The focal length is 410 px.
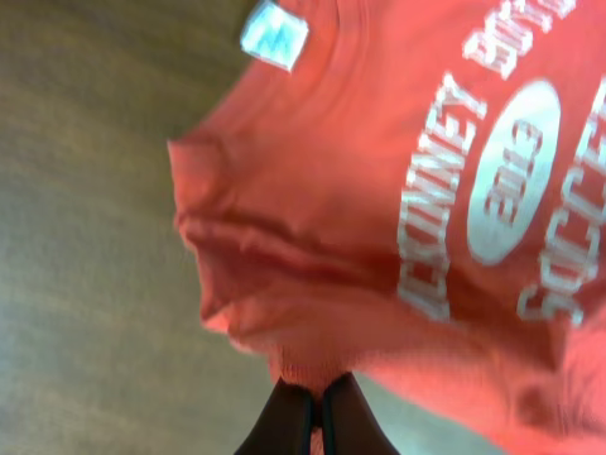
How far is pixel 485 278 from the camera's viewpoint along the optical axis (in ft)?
0.990

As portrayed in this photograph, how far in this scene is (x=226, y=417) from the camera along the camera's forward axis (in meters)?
0.277

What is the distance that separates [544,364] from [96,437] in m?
0.316

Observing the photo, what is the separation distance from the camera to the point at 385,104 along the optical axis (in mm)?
291

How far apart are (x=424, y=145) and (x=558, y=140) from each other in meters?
0.115

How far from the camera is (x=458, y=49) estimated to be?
0.299m

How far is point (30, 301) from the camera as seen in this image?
10.22 inches

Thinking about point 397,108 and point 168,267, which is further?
point 397,108

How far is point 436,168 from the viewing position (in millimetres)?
298

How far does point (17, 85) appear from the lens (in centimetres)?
25.8

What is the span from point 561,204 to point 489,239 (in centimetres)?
7.0

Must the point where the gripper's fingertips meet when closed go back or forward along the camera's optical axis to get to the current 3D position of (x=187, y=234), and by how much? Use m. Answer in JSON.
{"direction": "forward", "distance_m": 0.173}

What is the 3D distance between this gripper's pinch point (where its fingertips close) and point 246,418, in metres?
0.212

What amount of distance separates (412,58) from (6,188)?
0.922 ft

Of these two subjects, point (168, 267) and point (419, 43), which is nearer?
point (168, 267)

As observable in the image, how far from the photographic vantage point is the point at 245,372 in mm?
279

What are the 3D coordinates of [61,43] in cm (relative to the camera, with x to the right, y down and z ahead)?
(-15.1, -11.5, 26.2)

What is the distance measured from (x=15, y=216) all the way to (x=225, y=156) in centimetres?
13.3

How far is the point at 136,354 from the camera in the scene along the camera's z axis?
0.883ft

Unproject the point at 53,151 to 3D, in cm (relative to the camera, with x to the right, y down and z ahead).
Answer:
(-15.5, -4.8, 26.1)

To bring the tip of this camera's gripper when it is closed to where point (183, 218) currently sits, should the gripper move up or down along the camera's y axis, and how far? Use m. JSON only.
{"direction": "up", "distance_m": 0.040}

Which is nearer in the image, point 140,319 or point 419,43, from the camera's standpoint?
point 140,319

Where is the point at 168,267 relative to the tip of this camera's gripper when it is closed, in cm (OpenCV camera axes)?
(-9.1, -0.8, 17.7)

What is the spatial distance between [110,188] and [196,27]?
4.73 inches

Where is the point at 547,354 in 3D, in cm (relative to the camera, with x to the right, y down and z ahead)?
(18.5, 9.6, 29.9)
